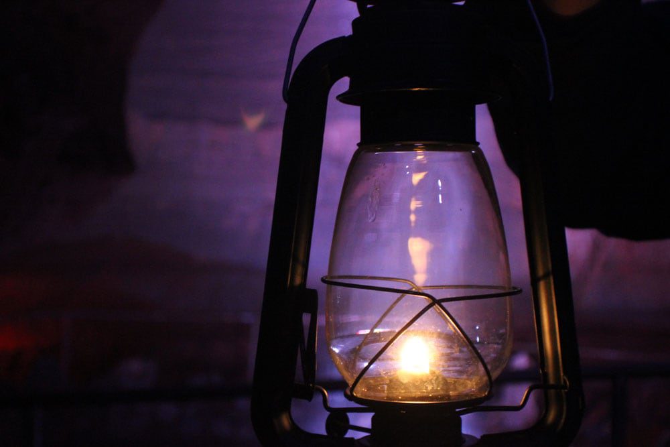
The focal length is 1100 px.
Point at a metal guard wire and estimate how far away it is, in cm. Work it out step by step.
Position in the image: (421, 312)
Opposite edges: (321, 280), (520, 292)
Size in the image = sqrt((520 - 321)^2 + (292 - 280)^2) = 199 px
Real size ≈ 9.5 cm
Distance from the camera = focal length * real size / size in the image = 1100 * 9.5 / 199 = 52.5 cm
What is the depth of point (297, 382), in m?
0.54
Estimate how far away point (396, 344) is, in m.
0.55
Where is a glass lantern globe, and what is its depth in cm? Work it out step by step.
Position in the image: (419, 276)
Opposite edges: (417, 143), (419, 401)
Size in the image = sqrt((419 - 417)^2 + (401 - 143)^2) = 258 px
Real size ≈ 12.9 cm
Distance from the camera = focal length * real size / size in the image = 1100 * 12.9 / 258 = 55.0 cm
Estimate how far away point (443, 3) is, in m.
0.52
